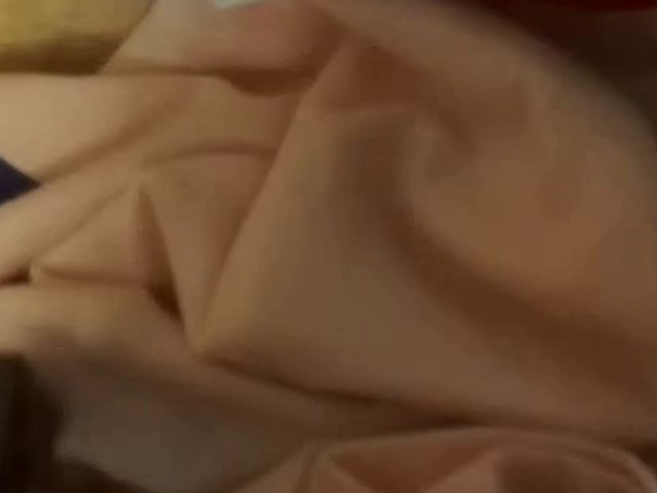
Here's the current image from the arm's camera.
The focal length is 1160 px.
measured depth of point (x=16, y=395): 14.0 centimeters
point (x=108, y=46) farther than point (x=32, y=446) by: 3.3 centimeters
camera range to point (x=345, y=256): 14.5 centimeters
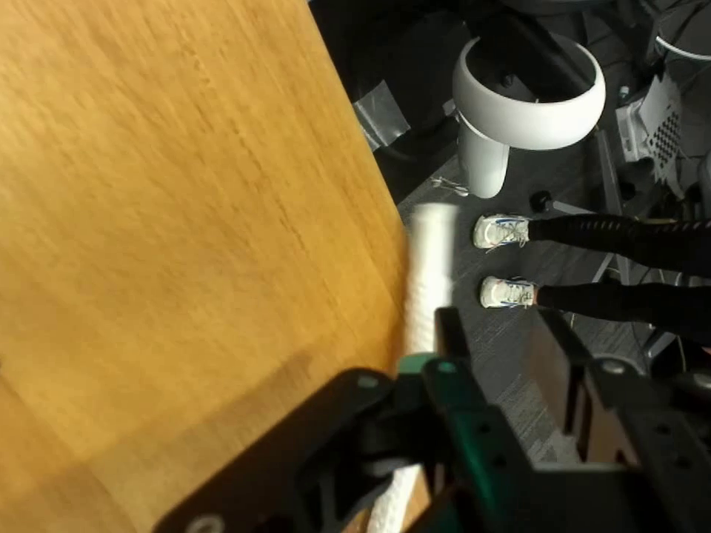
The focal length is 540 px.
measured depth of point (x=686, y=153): 231.4 centimeters
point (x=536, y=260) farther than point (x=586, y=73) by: 147.0 centimeters
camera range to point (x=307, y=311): 20.8 centimeters
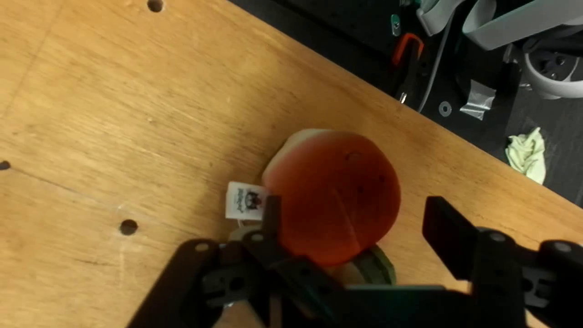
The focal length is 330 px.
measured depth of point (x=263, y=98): 22.0 centimeters
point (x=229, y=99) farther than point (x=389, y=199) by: 4.4 centimeters
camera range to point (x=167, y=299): 8.8 centimeters
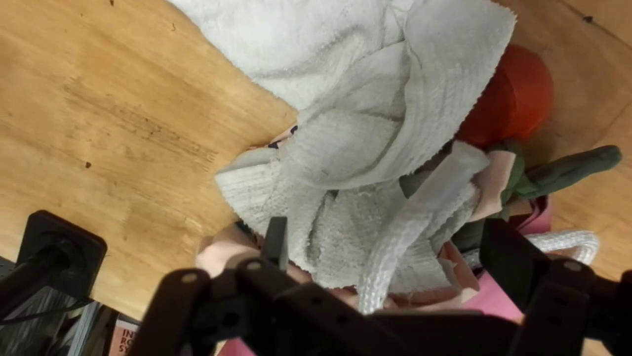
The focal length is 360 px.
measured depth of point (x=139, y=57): 29.7 centimeters
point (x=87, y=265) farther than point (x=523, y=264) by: 23.9 centimeters
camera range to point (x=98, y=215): 35.5 centimeters
